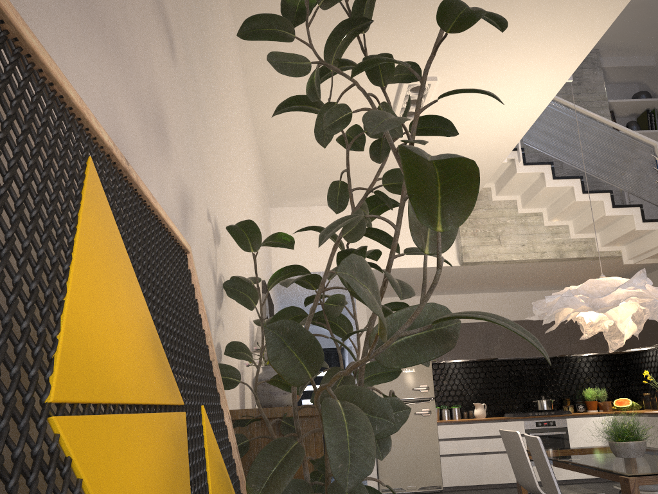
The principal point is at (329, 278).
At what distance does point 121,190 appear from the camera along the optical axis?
94 cm

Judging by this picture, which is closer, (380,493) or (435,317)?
(435,317)

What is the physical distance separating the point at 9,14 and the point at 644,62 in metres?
8.66

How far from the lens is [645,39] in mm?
7193

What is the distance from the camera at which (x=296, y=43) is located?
382 cm

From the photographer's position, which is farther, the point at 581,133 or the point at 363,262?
the point at 581,133

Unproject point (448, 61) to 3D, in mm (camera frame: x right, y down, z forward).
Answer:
(867, -1567, 4115)

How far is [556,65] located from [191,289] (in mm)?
3827

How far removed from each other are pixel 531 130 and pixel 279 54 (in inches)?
198

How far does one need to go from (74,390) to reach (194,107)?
5.66ft

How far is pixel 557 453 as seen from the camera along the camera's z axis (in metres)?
4.41

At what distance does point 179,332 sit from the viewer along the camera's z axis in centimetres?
112

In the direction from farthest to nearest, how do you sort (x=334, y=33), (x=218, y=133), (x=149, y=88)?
(x=218, y=133) > (x=334, y=33) > (x=149, y=88)

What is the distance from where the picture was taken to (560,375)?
8.45 meters

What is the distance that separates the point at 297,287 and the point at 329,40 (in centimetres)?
563

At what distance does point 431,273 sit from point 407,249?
18.8 ft

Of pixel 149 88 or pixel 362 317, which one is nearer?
pixel 149 88

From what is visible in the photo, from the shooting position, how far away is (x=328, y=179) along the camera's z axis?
613cm

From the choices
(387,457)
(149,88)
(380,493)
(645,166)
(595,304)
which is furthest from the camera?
(387,457)

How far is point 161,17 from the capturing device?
161cm

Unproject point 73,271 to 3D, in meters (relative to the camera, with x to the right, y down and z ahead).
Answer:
(-0.27, -0.01, 0.60)

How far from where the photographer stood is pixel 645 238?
6.33m

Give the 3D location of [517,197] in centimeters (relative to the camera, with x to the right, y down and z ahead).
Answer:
(226, -97, 682)
